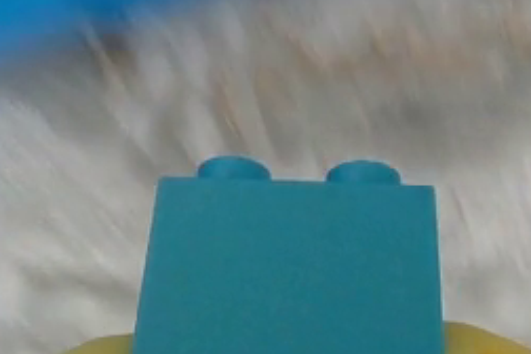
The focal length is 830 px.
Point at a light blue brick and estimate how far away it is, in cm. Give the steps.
Pixel: (289, 321)
Edge pixels: (140, 300), (441, 319)
Span in the image = sqrt((441 - 140)^2 + (319 - 300)^2) = 302 px
Real span ≈ 3.1 cm
Distance from the camera = focal length * real span / span in the image = 830 * 3.1 / 302 = 8.5 cm
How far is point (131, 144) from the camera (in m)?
0.240
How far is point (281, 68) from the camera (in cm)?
23.6
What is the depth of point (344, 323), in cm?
8.2
